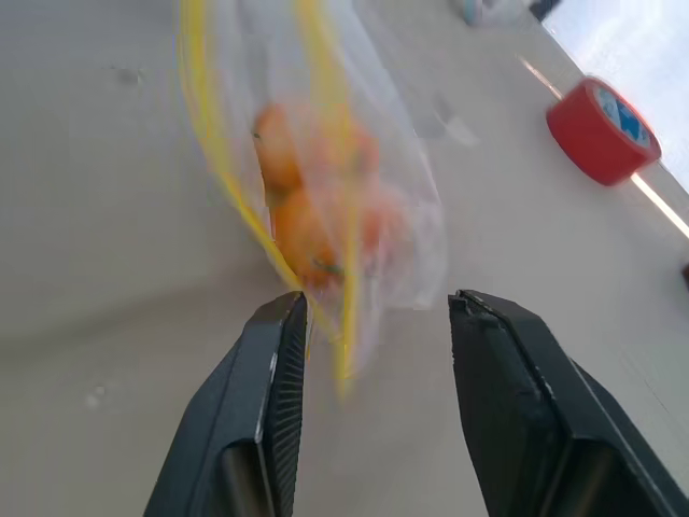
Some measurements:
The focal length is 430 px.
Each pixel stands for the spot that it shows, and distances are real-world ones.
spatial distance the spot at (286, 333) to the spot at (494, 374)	3.6 cm.
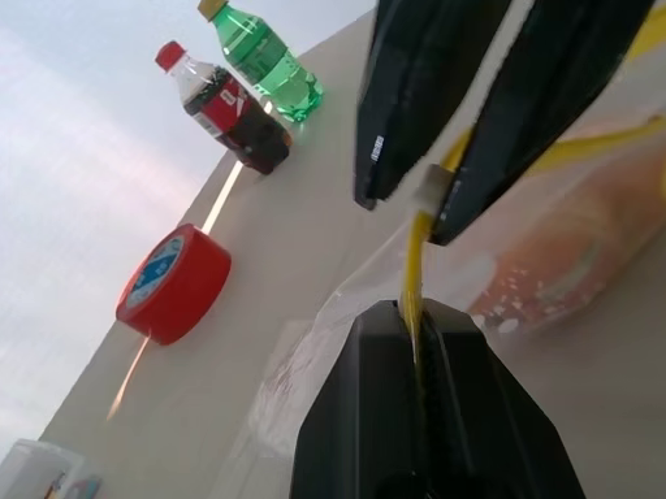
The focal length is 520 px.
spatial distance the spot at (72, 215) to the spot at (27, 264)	9.0 cm.
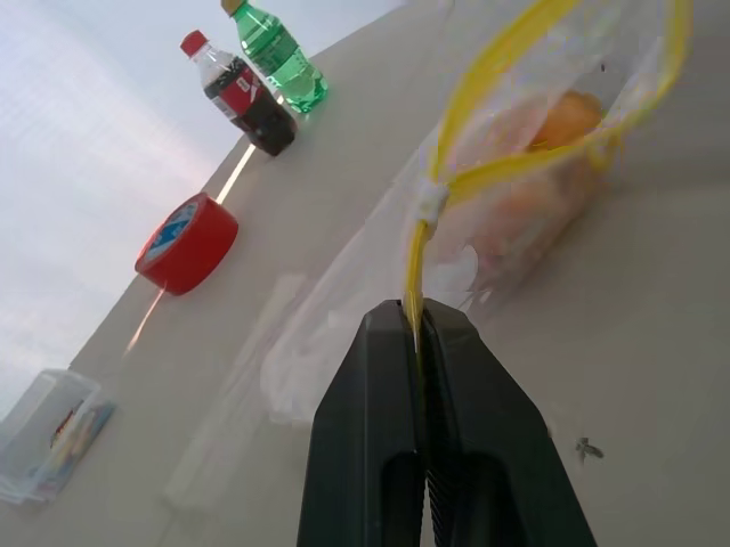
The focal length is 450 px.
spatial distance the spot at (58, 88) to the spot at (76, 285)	30.3 cm.
